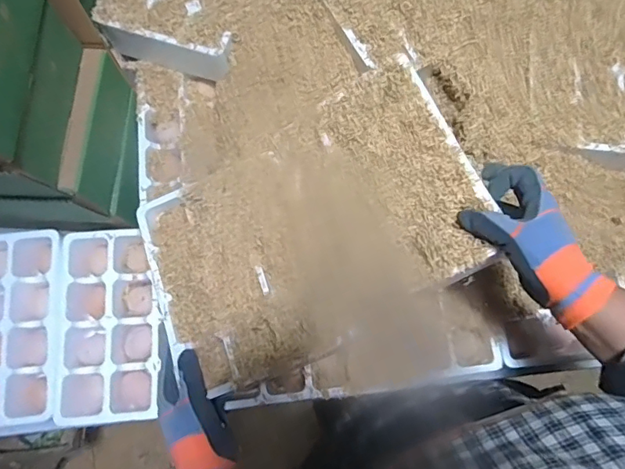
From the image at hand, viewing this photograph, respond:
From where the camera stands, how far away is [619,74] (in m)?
0.611

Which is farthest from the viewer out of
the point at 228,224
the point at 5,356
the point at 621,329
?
the point at 5,356

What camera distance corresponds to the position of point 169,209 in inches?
22.87

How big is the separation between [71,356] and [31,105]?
31.6 cm

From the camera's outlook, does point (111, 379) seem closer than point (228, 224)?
No

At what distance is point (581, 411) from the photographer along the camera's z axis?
30.8cm

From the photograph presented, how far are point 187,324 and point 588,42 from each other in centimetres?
62.8

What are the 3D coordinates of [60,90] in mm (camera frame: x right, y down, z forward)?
(-283, -162, 529)

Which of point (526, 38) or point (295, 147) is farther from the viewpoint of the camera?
point (526, 38)

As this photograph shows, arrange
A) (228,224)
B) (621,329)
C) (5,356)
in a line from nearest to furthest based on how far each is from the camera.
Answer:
(621,329), (228,224), (5,356)

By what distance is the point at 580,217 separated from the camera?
61.2 cm

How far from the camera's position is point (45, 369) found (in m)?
0.595

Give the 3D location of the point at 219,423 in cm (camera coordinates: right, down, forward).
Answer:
(-9.5, 19.4, 48.3)

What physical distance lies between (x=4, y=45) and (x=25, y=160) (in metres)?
0.106

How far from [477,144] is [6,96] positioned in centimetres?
52.2

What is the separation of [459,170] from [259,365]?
0.287 metres

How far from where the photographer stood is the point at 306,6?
0.644 metres

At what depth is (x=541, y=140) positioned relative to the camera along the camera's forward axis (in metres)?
0.581

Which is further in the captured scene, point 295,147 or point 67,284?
point 67,284

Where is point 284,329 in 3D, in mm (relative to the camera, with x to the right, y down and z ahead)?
(-29, 100, 494)

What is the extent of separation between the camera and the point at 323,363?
0.608 m

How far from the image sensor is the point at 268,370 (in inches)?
19.25

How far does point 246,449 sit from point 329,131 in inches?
44.14
